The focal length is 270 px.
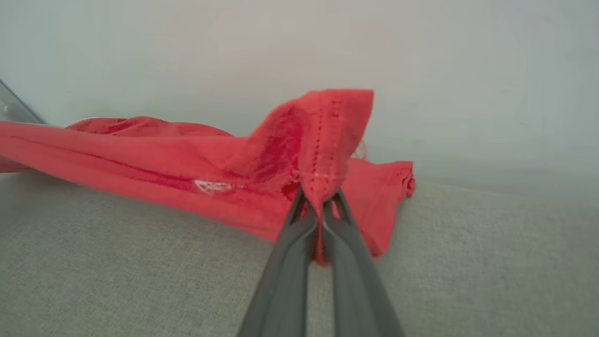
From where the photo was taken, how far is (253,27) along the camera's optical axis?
1.100 ft

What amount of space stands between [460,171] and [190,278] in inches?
15.54

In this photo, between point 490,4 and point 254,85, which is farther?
point 254,85

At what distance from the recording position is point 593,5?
21.4 centimetres

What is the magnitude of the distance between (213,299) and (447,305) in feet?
0.539

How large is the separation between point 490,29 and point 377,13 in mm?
119

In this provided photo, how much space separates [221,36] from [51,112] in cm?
55.0

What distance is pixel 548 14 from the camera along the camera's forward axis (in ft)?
0.762

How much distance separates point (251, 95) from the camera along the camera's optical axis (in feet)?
1.353

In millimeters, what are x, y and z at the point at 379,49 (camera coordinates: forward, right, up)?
(308, 96, 143)

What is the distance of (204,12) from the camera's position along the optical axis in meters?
0.340

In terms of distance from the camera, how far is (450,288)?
0.593ft

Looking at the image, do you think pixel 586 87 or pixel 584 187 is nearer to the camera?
pixel 586 87

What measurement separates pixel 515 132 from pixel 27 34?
0.806 meters

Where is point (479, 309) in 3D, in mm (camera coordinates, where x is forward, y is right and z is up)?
(168, 124, -97)

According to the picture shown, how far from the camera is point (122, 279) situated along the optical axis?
0.206 m

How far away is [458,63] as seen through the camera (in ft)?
0.952

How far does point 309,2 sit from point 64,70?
19.82 inches

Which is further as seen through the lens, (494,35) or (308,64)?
(308,64)

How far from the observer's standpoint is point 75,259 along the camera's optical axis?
222 millimetres

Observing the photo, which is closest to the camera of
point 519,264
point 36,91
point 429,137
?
point 519,264

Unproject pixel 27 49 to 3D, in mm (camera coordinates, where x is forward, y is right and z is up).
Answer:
(493, -511, 225)

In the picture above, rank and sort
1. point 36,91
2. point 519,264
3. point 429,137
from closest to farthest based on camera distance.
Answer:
1. point 519,264
2. point 429,137
3. point 36,91
